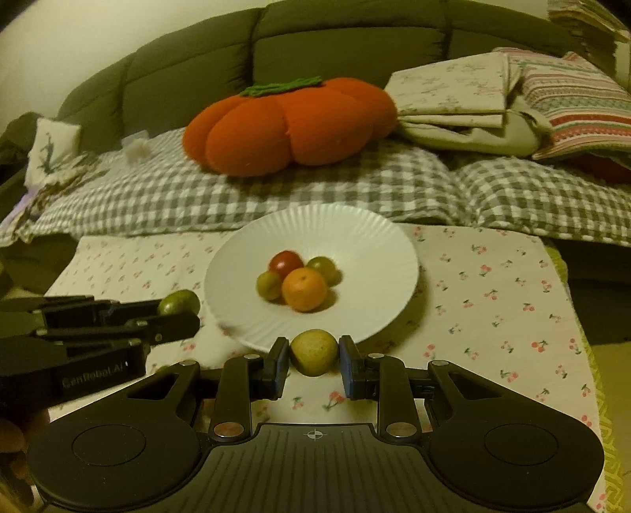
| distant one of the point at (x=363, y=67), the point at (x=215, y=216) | The point at (x=363, y=67). |
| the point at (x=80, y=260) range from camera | 43.3 centimeters. |
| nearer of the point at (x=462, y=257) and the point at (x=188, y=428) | The point at (x=188, y=428). |
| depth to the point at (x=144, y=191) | 45.0 centimeters. |
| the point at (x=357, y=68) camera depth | 66.3 centimeters. |
